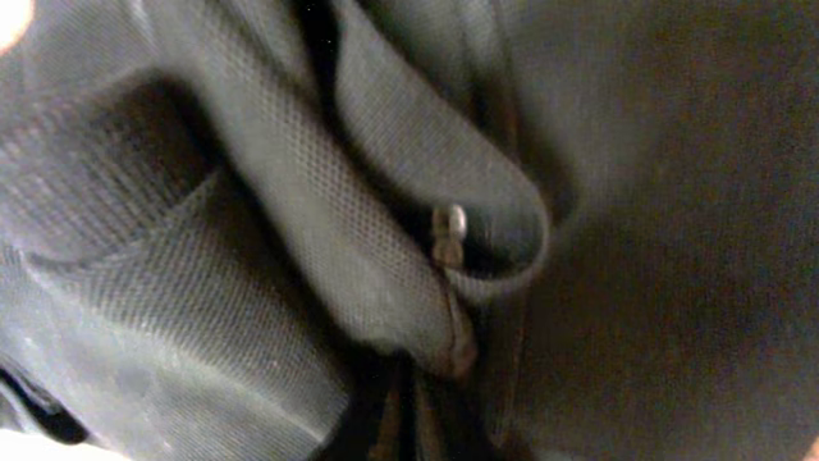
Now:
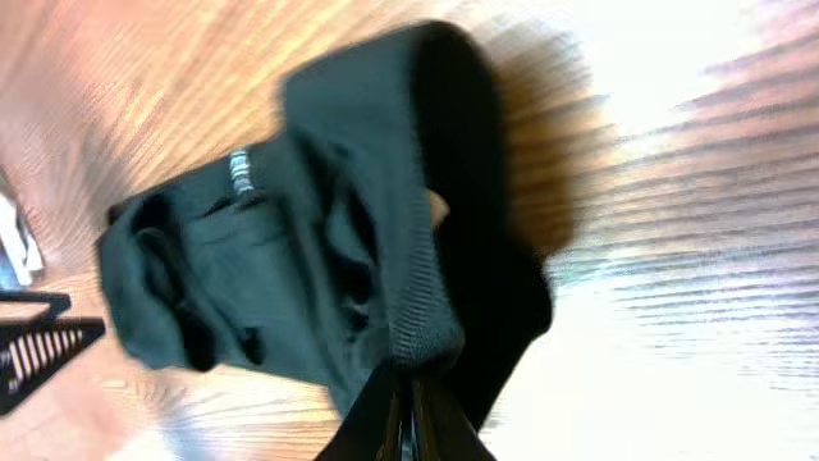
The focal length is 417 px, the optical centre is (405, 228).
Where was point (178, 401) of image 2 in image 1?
out of view
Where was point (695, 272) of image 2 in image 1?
out of view
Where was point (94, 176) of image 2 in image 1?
out of view
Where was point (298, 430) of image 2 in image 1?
out of view
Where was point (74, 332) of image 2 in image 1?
out of view
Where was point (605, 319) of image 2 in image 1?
out of view
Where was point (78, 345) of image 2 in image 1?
out of view
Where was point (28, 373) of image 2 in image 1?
out of view
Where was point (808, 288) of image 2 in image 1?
out of view
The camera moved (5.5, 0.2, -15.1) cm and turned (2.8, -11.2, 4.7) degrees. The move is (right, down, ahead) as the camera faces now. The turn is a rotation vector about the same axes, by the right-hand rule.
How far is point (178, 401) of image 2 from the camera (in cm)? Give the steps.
Match in image 1: out of view, so can't triangulate
Depth ≈ 50.1 cm
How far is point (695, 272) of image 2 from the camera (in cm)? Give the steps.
Match in image 1: out of view, so can't triangulate
Depth ≈ 16.0 cm
